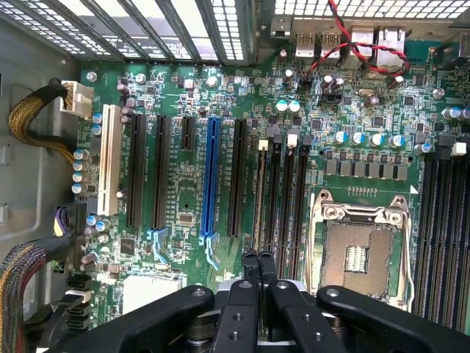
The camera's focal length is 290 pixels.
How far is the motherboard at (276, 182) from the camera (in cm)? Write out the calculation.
True size ~ 27.4 cm
Edges: (73, 190), (431, 177)
Apparent size = sqrt((431 - 73)**2 + (190 - 177)**2) = 358 px
Distance from the camera = focal length * true size / apparent size = 290 * 27.4 / 358 = 22.2 cm
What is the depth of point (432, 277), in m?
0.211
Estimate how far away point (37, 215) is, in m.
0.213
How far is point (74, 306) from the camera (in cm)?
22.5
